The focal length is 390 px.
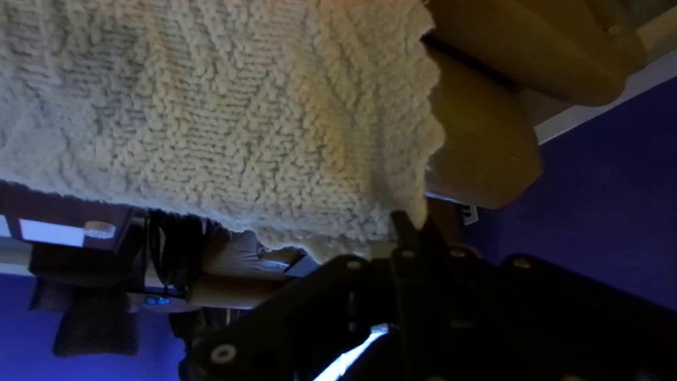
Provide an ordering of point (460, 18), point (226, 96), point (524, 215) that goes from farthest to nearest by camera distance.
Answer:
point (524, 215) → point (460, 18) → point (226, 96)

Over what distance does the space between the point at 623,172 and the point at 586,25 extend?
148.5 cm

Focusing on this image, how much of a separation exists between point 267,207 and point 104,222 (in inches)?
66.44

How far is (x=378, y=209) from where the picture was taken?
0.168m

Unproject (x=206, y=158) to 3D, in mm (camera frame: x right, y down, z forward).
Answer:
(-55, -14, 160)

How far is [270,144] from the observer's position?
0.160 metres

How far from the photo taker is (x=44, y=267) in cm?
172.2

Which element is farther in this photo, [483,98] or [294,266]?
[294,266]

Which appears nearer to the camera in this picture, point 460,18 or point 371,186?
point 371,186

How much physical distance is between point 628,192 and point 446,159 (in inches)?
61.92

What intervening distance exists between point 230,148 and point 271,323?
0.087 metres

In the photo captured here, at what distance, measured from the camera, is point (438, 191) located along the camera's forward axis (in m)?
0.422

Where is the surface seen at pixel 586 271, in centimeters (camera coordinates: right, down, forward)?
(104.6, 33.1, 164.4)

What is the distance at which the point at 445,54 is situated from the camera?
14.93 inches

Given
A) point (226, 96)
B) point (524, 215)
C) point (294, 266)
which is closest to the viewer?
point (226, 96)

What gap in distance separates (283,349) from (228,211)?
0.091m

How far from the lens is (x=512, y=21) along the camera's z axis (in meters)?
0.338

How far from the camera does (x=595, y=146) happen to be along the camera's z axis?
1.670m

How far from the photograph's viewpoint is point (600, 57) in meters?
0.387

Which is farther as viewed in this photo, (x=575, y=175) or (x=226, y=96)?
(x=575, y=175)

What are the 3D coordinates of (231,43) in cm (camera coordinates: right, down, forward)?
(-4.2, -5.9, 15.3)

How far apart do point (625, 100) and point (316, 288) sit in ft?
6.375

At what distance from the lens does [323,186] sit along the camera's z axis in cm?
16.3
